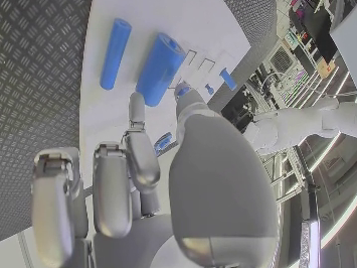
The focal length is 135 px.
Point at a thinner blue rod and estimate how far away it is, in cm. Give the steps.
Position in the image: (115, 51)
Edge pixels: (104, 88), (124, 20)
Size in pixels = √((124 − 104)² + (88 − 20)²) = 71 px
True size ≈ 4.9 cm
Distance from the camera = focal length × true size / size in pixels = 135 × 4.9 / 71 = 9.3 cm
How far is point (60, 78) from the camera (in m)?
0.095
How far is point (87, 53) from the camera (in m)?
0.096
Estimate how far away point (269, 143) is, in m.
0.344
